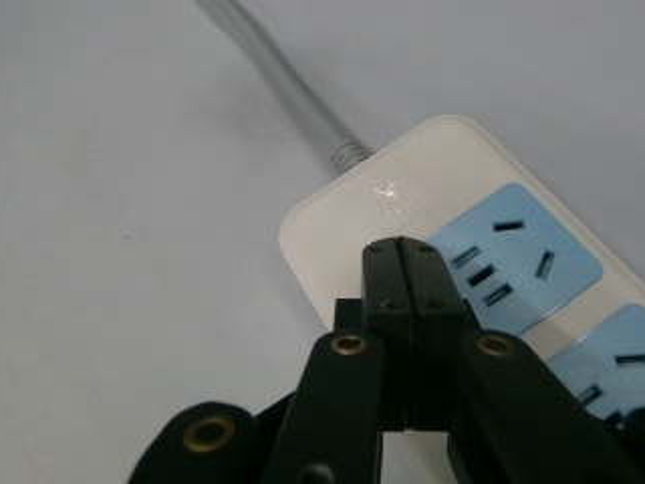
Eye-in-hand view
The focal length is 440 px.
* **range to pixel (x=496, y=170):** 119 mm.
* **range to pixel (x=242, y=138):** 186 mm.
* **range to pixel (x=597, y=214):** 134 mm.
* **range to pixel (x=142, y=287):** 170 mm.
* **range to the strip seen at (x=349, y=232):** 124 mm.
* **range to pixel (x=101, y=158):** 205 mm.
